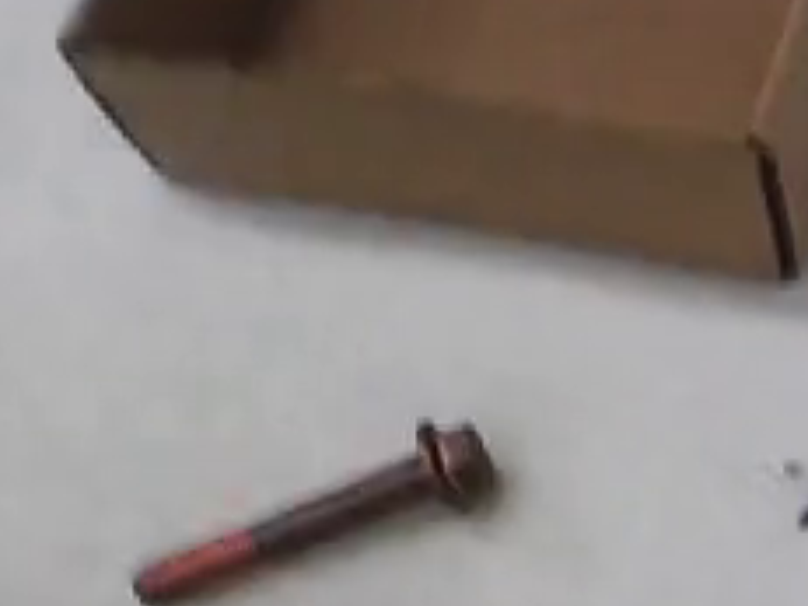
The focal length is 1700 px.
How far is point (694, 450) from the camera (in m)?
0.326
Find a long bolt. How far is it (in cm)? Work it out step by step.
Position in the image: (452, 471)
Endpoints: (179, 550), (486, 454)
Span in the image = sqrt((486 - 179)^2 + (550 - 454)^2) = 322 px
Real span ≈ 6.4 cm
Depth = focal length * real span / span in the image = 1700 * 6.4 / 322 = 33.8 cm
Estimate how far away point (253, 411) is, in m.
0.348
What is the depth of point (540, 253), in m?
0.352
